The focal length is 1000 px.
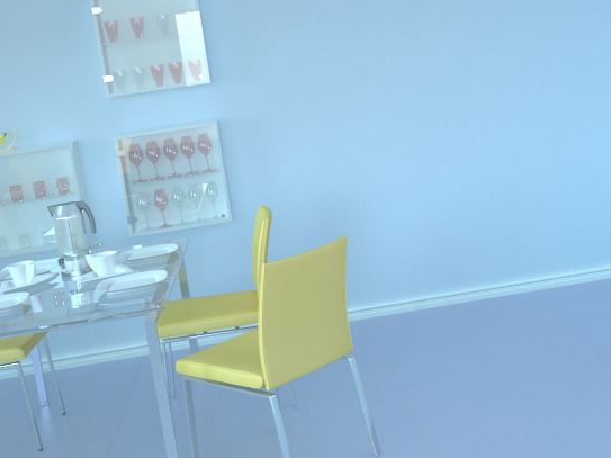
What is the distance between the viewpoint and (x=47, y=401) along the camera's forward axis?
416 cm

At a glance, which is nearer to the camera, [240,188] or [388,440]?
[388,440]

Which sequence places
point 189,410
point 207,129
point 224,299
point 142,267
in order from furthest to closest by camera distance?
point 207,129, point 224,299, point 142,267, point 189,410

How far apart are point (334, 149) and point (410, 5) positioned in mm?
742

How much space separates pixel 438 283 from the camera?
470 centimetres

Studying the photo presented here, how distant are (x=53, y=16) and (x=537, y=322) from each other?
249cm

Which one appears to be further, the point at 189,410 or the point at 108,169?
the point at 108,169

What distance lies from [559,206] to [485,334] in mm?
873

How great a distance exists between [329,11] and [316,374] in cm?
162

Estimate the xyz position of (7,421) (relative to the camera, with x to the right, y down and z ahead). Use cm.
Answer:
(-117, 75, 403)

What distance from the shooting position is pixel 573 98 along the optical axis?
459 centimetres

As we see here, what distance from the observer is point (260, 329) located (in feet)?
9.32

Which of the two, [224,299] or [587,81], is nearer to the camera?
[224,299]

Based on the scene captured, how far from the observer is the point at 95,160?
4.52m

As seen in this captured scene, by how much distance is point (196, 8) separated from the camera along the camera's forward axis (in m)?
4.28

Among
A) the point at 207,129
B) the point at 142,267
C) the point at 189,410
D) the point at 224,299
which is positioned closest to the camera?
the point at 189,410

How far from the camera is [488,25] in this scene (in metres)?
4.52

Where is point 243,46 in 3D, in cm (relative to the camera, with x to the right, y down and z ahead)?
(-28, -82, 447)

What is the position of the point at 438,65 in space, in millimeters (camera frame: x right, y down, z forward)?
(611, -751, 4535)

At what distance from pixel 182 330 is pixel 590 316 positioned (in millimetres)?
1737

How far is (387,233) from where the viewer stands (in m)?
4.65

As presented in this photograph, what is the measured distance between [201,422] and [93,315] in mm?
875

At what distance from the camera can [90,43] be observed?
14.5ft
